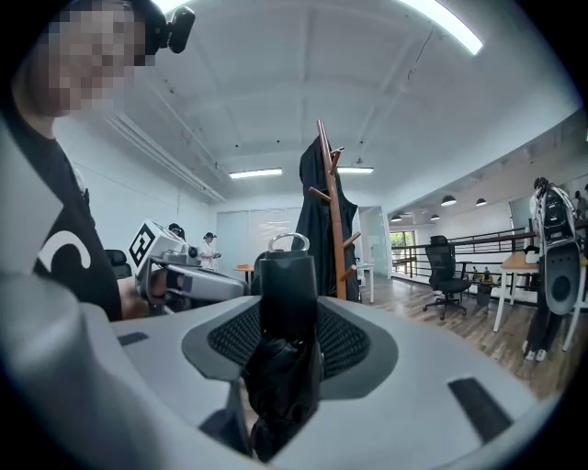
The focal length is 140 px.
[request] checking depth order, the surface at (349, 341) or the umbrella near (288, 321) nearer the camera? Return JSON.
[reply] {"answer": "surface at (349, 341)"}
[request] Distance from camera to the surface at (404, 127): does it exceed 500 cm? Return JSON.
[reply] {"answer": false}
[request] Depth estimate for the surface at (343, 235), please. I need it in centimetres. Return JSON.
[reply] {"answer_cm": 51.8}
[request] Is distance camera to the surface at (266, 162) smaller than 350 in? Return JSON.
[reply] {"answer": true}
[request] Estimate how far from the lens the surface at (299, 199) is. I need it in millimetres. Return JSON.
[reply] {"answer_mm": 4103}
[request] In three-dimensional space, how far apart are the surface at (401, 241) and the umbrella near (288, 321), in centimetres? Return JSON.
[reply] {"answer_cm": 514.1}
